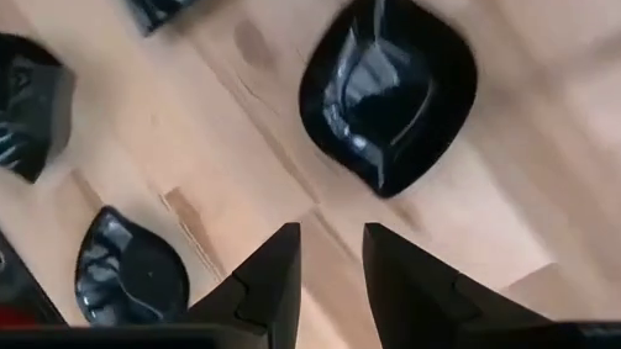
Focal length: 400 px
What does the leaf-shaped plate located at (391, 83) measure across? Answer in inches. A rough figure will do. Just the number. 3
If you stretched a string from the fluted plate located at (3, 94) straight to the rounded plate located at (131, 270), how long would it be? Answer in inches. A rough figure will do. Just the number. 6
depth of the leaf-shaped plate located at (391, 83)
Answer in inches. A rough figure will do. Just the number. 8
